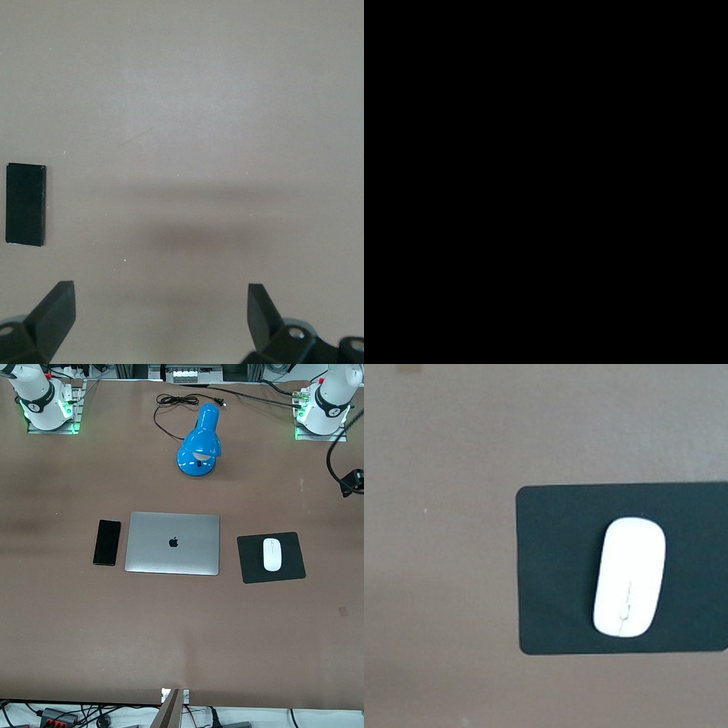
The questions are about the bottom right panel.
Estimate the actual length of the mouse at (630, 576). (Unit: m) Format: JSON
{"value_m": 0.113}
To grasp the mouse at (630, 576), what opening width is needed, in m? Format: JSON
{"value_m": 0.058}
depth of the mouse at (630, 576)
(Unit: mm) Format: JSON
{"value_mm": 510}
